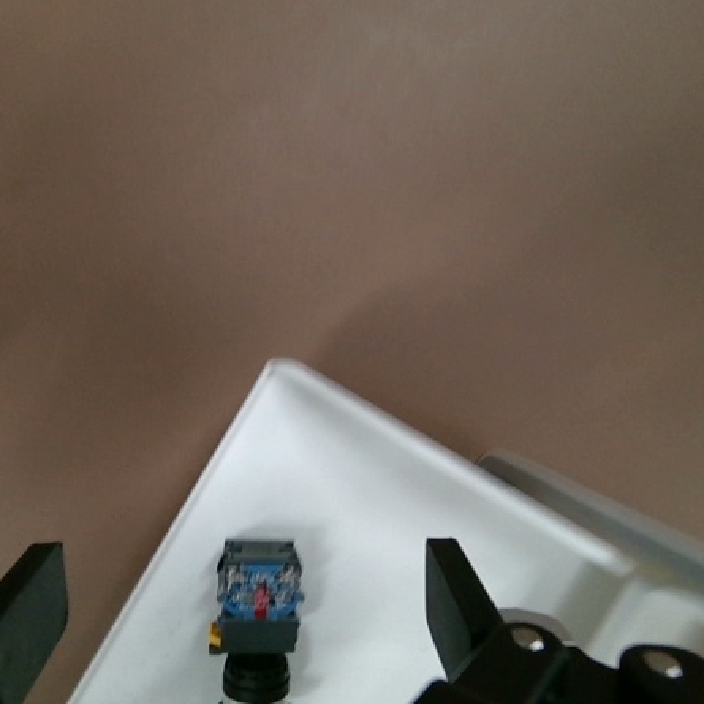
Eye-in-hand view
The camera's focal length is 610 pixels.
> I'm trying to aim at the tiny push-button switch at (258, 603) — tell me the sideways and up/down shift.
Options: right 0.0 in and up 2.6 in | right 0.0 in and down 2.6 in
right 0.0 in and down 2.6 in
